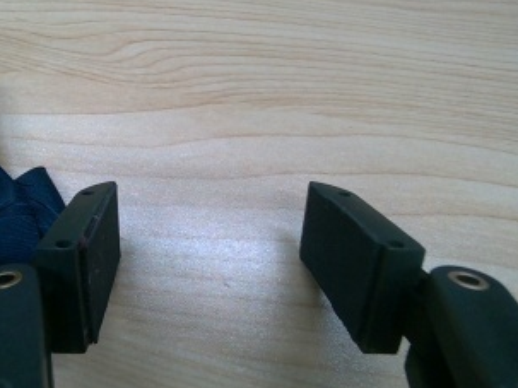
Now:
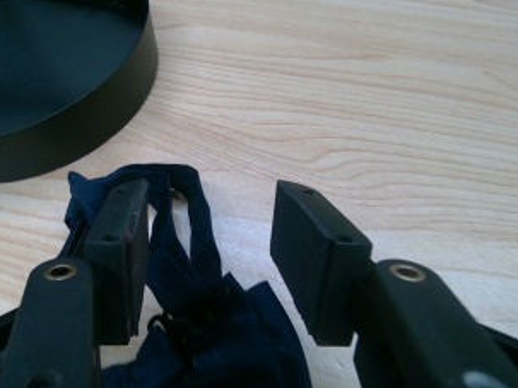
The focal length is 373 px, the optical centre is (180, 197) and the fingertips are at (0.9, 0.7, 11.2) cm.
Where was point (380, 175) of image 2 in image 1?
[177, 59]
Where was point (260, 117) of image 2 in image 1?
[60, 17]
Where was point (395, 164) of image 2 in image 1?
[193, 49]
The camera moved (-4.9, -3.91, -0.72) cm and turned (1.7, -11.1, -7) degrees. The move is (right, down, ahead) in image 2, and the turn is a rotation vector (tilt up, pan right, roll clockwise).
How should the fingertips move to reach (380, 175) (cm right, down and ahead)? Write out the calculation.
Match in image 1: (177, 59)
Lens distortion: small
Without the rotation = (177, 59) rotated by (-1.7, 11.1, 7) degrees = (266, 74)
Parallax in x = 266 - 380 = -114 px
Pixels from centre = 266 - 180 = 86 px
Depth = (focal length * move right - pixels from centre * move ahead) / parallax = (373 * (-4.9) - 86 * (-0.72)) / (-114) = (-1827.7 - (-61.92)) / (-114) = -1765.78 / (-114) = 15.5 cm
Right of the camera = (x - centre x) * depth / focal length = (380 - 180) * 15.5 / 373 = 8.3 cm
Down from the camera = (y - centre y) * depth / focal length = (175 - 197) * 15.5 / 373 = -0.9 cm
Offset = (right, down, depth) - fingertips = (8.3, -0.9, 15.5) - (0.9, 0.7, 11.2) = (7.4, -1.6, 4.3) cm
Between the fingers? no
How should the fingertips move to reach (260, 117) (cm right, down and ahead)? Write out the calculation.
Match in image 1: (60, 17)
Lens distortion: small
Without the rotation = (60, 17) rotated by (-1.7, 11.1, 7) degrees = (158, 28)
Parallax in x = 158 - 260 = -102 px
Pixels from centre = 158 - 180 = -22 px
Depth = (focal length * move right - pixels from centre * move ahead) / parallax = (373 * (-4.9) - (-22) * (-0.72)) / (-102) = (-1827.7 - 15.84) / (-102) = -1843.54 / (-102) = 18.1 cm
Right of the camera = (x - centre x) * depth / focal length = (260 - 180) * 18.1 / 373 = 3.9 cm
Down from the camera = (y - centre y) * depth / focal length = (117 - 197) * 18.1 / 373 = -3.9 cm
Offset = (right, down, depth) - fingertips = (3.9, -3.9, 18.1) - (0.9, 0.7, 11.2) = (3.0, -4.6, 6.9) cm
Between the fingers? no
